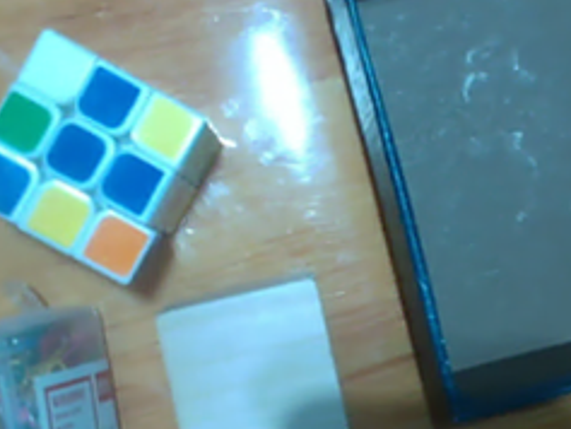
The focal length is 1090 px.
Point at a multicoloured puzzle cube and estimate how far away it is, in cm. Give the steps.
Location: (102, 150)
Edges: (46, 241), (138, 80)
Size in the image = sqrt((138 - 46)^2 + (241 - 80)^2) = 185 px
Physical size ≈ 5.4 cm
Depth = focal length * physical size / size in the image = 1090 * 5.4 / 185 = 31.8 cm
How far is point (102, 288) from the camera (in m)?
0.374
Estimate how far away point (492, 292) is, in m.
0.373
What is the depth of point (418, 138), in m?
0.373
